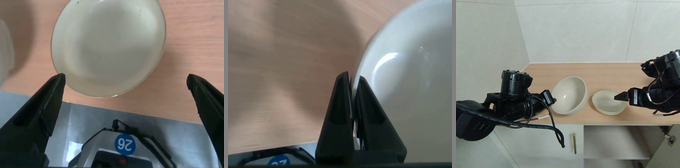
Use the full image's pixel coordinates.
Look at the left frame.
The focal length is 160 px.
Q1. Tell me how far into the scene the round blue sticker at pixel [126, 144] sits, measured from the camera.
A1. 0.765 m

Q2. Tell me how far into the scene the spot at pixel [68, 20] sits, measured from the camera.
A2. 0.220 m

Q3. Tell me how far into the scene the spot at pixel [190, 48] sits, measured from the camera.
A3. 0.184 m

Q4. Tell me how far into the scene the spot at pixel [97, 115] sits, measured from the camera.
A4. 1.017 m

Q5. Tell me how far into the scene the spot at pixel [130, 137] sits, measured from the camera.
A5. 0.761 m

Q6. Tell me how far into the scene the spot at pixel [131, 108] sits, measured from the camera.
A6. 0.205 m

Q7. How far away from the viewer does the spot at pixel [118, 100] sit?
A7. 0.211 m

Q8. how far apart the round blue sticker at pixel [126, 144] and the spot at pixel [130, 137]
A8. 0.036 m

